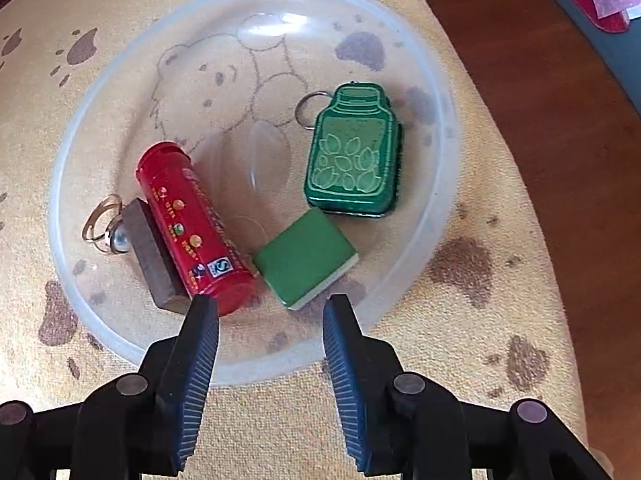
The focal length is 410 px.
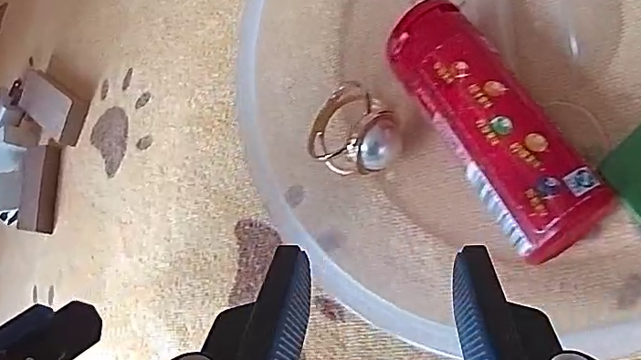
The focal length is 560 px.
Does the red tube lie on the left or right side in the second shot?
right

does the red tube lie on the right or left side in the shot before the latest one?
left

